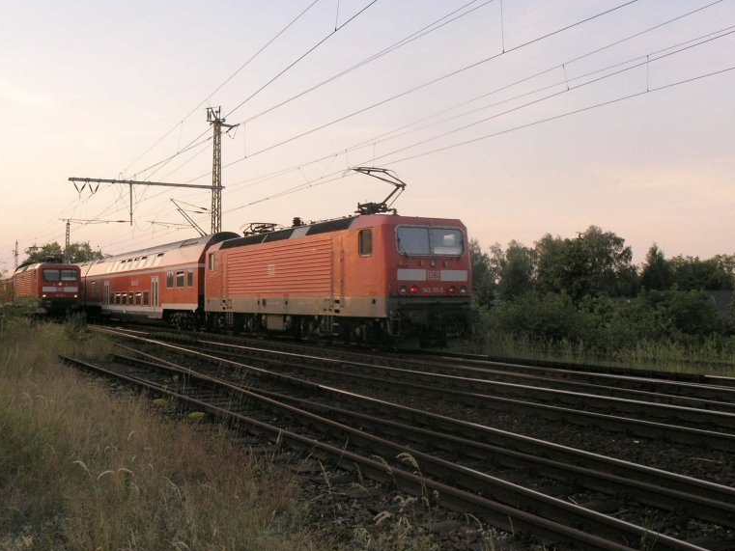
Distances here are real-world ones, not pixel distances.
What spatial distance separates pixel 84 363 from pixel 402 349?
24.3ft

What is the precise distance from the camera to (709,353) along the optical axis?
54.7 ft

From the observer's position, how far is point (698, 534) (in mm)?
5086

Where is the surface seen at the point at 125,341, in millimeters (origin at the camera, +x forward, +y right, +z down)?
(21998, -7400, 2008)

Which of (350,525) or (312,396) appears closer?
(350,525)

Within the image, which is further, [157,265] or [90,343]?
[157,265]

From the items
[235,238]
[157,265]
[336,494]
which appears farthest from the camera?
[157,265]

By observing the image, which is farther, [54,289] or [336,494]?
[54,289]

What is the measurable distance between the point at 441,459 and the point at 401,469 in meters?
0.52

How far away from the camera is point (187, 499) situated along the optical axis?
5160 millimetres

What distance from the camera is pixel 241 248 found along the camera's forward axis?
2217cm

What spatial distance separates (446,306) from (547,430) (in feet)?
27.2

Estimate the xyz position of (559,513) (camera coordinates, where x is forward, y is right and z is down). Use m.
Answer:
(5.34, 1.37, 1.71)

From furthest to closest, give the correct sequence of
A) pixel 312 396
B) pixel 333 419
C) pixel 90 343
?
pixel 90 343
pixel 312 396
pixel 333 419

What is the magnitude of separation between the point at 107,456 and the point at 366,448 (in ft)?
8.55

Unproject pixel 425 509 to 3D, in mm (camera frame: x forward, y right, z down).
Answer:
(5632, 440, 1787)

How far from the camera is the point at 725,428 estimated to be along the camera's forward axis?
8501 mm

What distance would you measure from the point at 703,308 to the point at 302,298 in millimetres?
36891

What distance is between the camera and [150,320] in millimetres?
30375

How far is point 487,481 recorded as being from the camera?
5985mm

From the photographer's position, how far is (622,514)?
5505 mm

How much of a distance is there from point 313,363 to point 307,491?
9.09 metres

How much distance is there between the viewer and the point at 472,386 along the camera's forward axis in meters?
11.4
